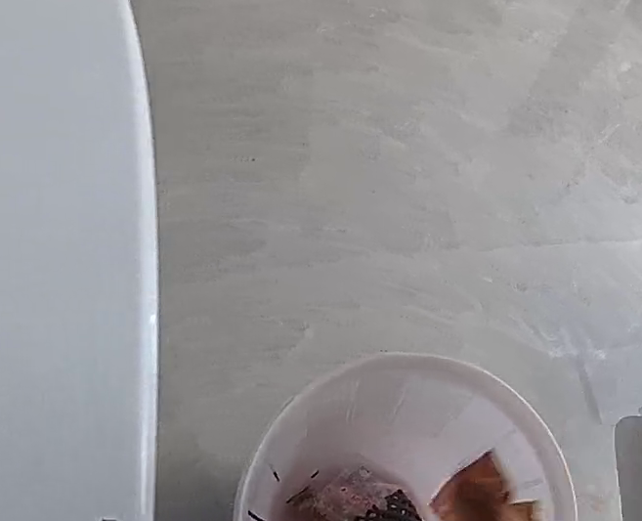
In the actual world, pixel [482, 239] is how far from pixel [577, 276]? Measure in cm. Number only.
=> 22
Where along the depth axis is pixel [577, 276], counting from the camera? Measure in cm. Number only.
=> 118
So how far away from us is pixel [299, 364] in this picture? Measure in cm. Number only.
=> 99
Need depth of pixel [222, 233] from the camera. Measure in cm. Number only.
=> 109
